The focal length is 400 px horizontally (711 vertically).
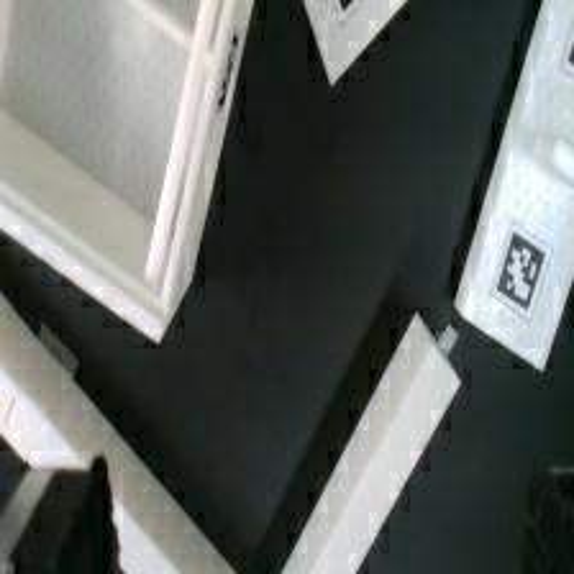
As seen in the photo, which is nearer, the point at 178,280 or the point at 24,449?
the point at 178,280

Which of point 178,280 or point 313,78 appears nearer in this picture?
point 178,280

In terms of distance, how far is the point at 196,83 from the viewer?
0.17 metres

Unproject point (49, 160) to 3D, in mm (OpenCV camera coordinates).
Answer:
(-128, -36, 215)

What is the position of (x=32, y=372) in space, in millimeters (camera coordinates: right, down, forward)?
(-146, 29, 229)

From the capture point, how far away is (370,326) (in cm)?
24.5

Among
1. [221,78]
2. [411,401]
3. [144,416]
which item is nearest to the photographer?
[221,78]

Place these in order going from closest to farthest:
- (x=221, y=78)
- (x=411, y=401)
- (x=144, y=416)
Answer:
(x=221, y=78) < (x=411, y=401) < (x=144, y=416)

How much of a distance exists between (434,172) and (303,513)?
14.4 cm

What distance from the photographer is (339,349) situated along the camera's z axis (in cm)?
24.7

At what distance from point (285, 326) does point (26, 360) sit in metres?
0.15

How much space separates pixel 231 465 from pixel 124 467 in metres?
0.06

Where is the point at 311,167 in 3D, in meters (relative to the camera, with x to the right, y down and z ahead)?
(0.012, -0.037, 0.230)

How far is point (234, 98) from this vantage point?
0.22 metres

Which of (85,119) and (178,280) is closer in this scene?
(178,280)

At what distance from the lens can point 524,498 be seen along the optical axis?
263 millimetres

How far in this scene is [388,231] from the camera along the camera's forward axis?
236 millimetres

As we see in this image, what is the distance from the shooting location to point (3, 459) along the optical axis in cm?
25.6

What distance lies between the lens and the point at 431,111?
226 millimetres

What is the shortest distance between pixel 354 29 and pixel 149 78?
11.1 centimetres

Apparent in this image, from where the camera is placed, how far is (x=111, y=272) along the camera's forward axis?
0.596ft

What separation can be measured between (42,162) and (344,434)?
0.19 meters

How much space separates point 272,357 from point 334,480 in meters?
0.06
